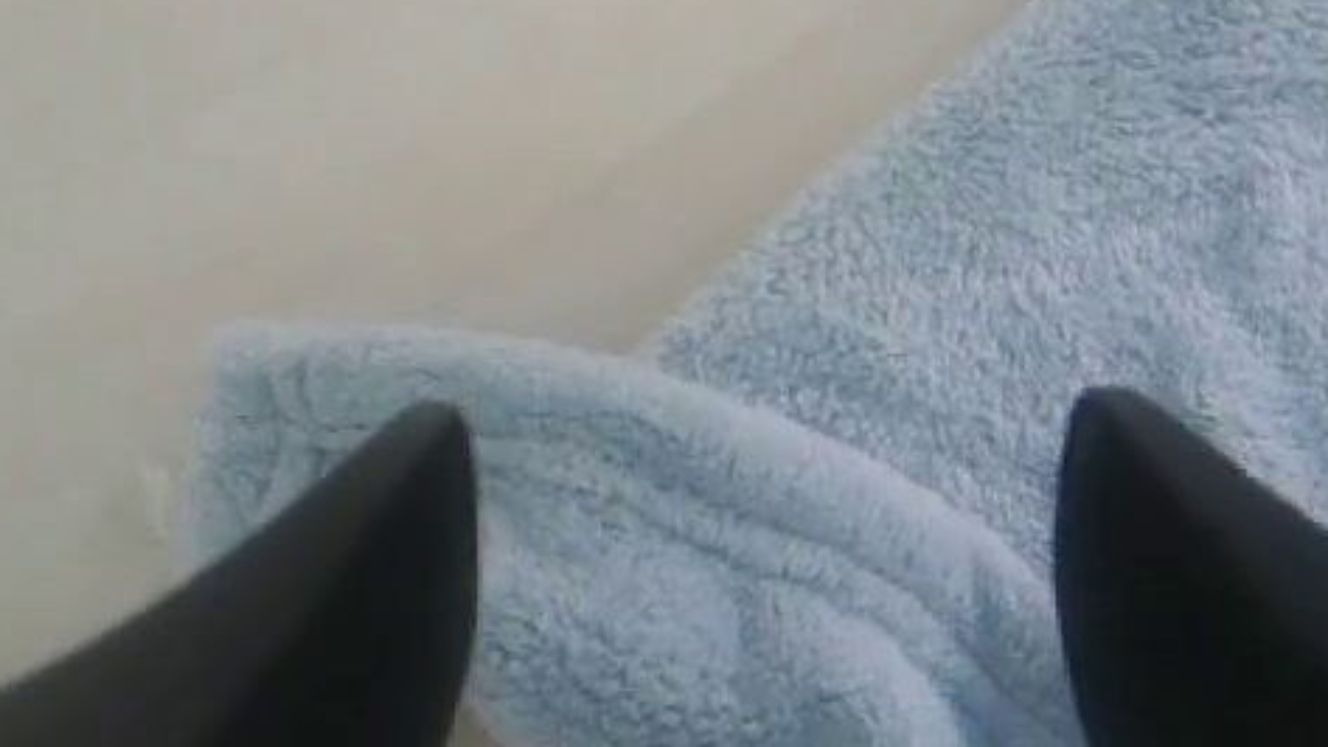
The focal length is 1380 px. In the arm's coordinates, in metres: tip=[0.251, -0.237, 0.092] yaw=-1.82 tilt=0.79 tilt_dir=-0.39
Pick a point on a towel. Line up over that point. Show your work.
Towel: pixel (1225, 226)
Spot straight below the gripper: (704, 652)
Gap right in the image ≈ 0.096 m
Gap up in the image ≈ 0.079 m
Image right, in the arm's axes = (cos(yaw), sin(yaw)) = (cos(-1.82), sin(-1.82)) = (-0.247, -0.969)
Image up, in the arm's axes = (-sin(yaw), cos(yaw)) = (0.969, -0.247)
Move = gap right × image right + gap up × image up = 0.096 × (-0.247, -0.969) + 0.079 × (0.969, -0.247) = (0.053, -0.113) m
Target = tip + move = (0.251, -0.237) + (0.053, -0.113) = (0.304, -0.350) m
Length of the move = √(0.053² + (-0.113)²) = 0.125 m
Lined up before the move (within 0.02 m)? 0.125 ≥ 0.02, so no
